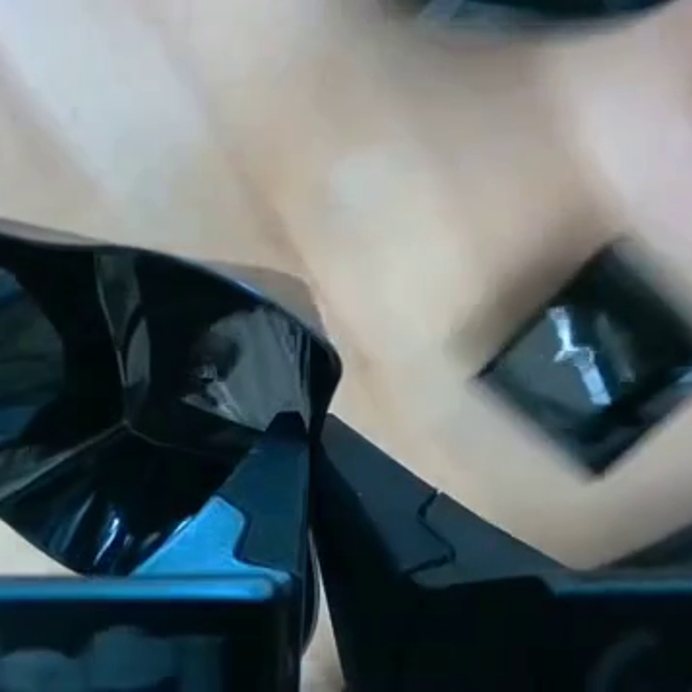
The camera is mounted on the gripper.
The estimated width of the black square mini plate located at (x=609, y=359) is 5.5 cm.
